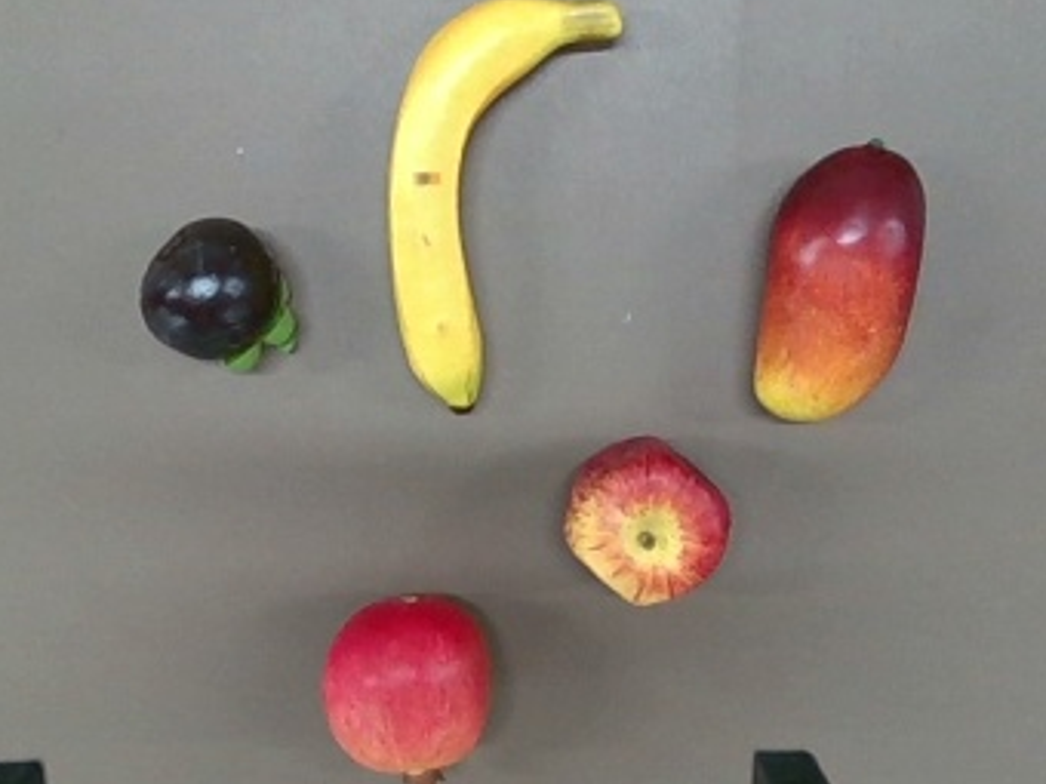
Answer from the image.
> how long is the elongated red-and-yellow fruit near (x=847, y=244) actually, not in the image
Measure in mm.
115
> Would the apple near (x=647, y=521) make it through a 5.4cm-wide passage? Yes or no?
No
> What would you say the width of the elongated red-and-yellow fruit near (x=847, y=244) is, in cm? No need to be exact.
6
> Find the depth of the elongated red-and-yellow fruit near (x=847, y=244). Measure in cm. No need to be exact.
48
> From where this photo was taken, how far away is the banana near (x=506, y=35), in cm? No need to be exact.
51
